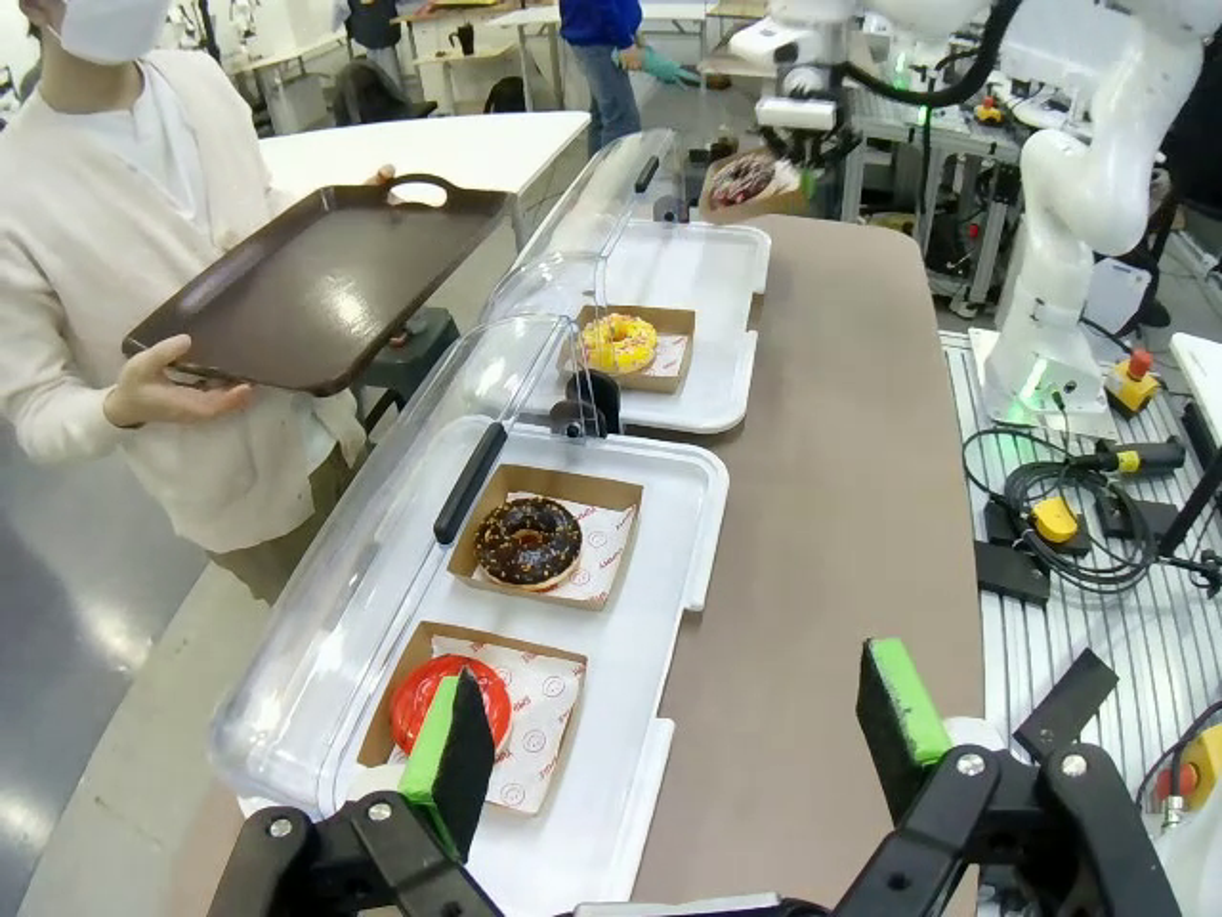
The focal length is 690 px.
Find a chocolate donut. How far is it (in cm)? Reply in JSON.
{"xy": [527, 543], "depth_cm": 58.7}
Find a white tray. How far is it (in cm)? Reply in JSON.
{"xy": [569, 854], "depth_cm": 42.4}
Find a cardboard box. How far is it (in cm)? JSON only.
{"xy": [596, 491], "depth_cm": 63.7}
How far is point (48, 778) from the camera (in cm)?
122.9
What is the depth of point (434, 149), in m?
1.453
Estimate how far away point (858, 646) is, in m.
0.531
